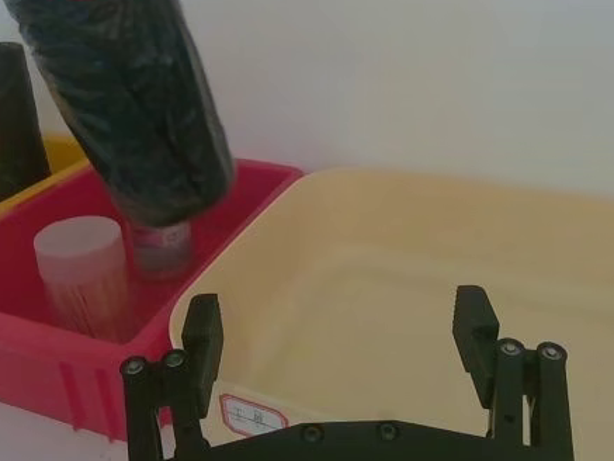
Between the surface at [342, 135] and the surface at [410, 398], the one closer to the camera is the surface at [410, 398].
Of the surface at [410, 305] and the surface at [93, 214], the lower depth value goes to the surface at [410, 305].
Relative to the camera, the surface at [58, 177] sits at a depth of 43.5 cm.
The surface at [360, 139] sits 43.4 cm from the camera.
